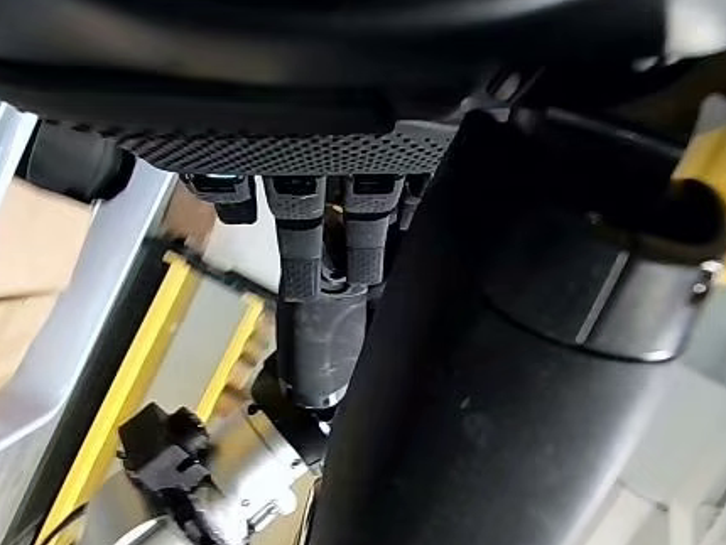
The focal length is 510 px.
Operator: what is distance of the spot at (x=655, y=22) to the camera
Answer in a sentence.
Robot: Measured from the camera, the spot at (x=655, y=22) is 5.3 cm away.
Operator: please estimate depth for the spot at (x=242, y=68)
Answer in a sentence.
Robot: The z-distance from the camera to the spot at (x=242, y=68) is 6.0 cm.
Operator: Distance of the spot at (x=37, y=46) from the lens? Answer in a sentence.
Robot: From the lens, the spot at (x=37, y=46) is about 6.1 cm away.
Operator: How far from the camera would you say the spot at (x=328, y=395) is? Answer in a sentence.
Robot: The depth of the spot at (x=328, y=395) is 29.1 cm.
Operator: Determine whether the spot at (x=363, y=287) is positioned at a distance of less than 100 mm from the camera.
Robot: no
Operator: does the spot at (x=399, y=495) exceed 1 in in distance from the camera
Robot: yes
